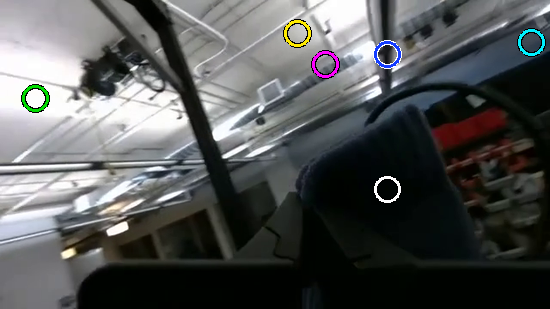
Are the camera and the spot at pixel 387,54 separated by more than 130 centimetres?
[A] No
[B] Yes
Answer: B
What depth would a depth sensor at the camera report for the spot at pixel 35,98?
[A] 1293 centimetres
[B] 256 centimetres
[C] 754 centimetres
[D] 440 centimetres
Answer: B
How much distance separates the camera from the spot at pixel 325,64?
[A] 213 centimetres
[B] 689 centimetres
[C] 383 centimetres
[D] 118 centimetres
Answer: C
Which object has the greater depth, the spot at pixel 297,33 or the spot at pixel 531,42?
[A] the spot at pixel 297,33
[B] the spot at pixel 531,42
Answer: B
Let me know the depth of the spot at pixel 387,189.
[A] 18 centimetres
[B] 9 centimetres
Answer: B
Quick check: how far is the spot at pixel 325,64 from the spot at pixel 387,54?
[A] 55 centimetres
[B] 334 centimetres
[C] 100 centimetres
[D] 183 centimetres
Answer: C
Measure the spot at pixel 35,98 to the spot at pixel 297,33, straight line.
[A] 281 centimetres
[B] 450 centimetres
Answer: A
